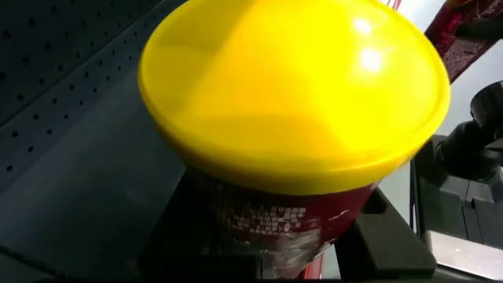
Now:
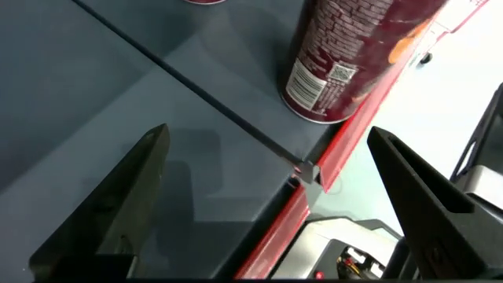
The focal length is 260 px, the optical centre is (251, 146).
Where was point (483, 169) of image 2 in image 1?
[431, 233]
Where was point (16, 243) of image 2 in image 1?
out of view
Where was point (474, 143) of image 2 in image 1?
[414, 205]
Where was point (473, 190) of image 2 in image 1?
[432, 260]
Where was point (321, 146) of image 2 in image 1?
out of view
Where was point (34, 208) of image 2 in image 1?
out of view
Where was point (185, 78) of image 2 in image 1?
out of view
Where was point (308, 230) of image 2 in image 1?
out of view
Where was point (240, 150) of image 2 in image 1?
out of view
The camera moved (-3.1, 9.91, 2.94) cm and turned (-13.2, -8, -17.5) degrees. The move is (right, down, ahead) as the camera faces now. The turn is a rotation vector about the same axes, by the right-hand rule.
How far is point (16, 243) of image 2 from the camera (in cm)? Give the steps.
In image 1: out of view, so can't triangulate
Depth ~ 15.2 cm
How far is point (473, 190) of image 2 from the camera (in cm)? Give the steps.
In image 1: (432, 260)
Lens distortion: small
With the camera's turn undone = (432, 260) rotated by (13.2, 8, 17.5) degrees = (434, 255)
Shift in y = 255 - 190 = 65 px
Pixels from centre = 255 - 146 = 109 px
Depth = (focal length * move down - pixels from centre * move ahead) / shift = (260 * 9.91 - 109 * 2.94) / 65 = (2576.6 - 320.46) / 65 = 2256.14 / 65 = 34.7 cm
